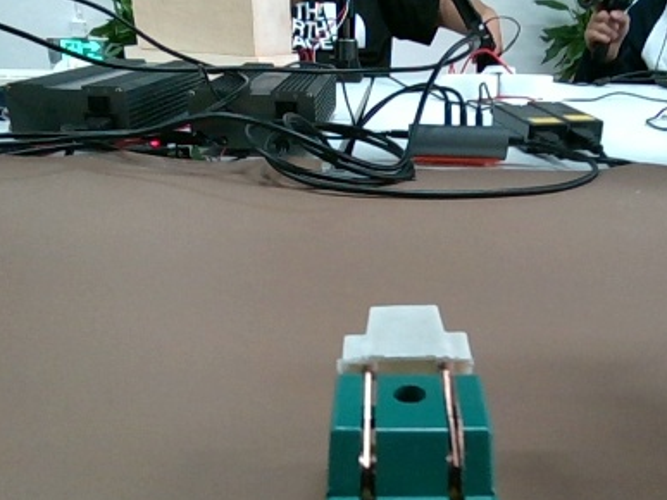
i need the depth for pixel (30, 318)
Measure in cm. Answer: 33.4 cm
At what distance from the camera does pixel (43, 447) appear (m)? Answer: 0.238 m
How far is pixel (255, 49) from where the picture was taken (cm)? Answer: 106.6 cm
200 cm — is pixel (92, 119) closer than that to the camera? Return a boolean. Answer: True
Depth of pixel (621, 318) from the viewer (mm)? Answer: 317 mm
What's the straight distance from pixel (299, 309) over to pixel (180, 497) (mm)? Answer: 138 mm
